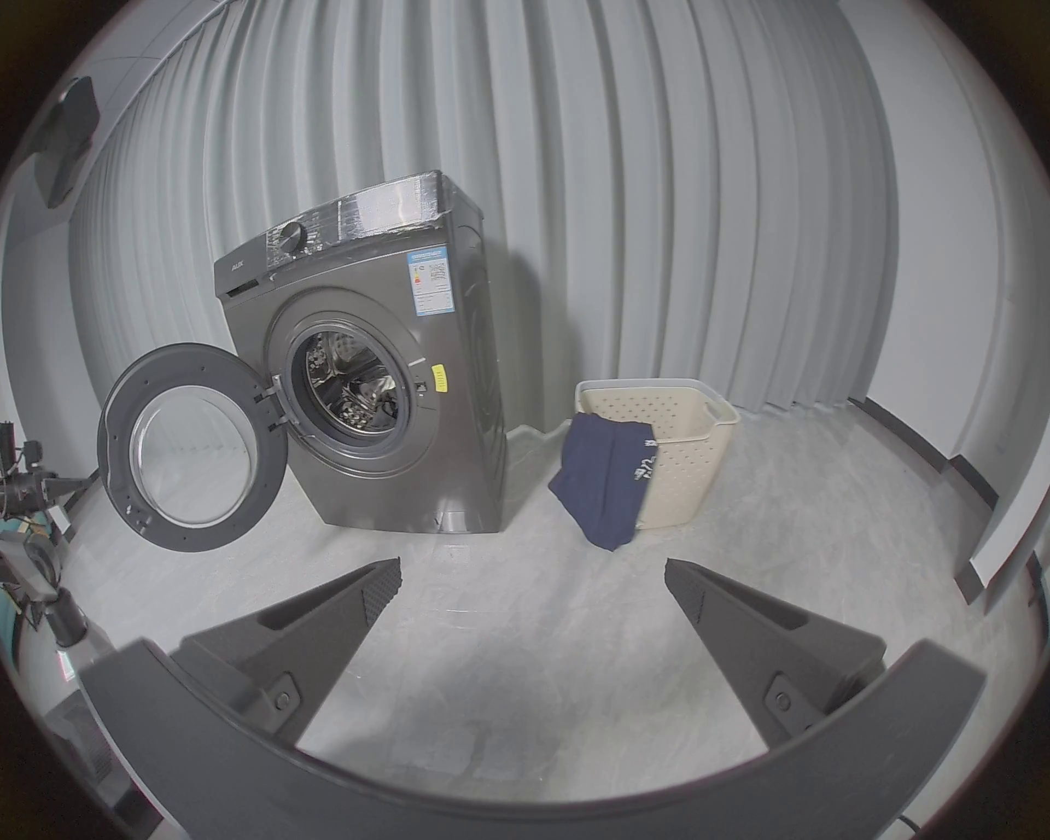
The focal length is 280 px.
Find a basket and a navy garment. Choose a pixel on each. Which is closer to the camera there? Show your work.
Basket: pixel (690, 421), depth ≈ 79.2 cm
Navy garment: pixel (603, 477), depth ≈ 57.7 cm
Comparison: 57.7 < 79.2
Answer: navy garment
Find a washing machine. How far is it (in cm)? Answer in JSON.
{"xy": [362, 374], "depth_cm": 85.0}
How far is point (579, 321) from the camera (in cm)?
102.9
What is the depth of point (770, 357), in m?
1.047
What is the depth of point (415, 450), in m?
0.618
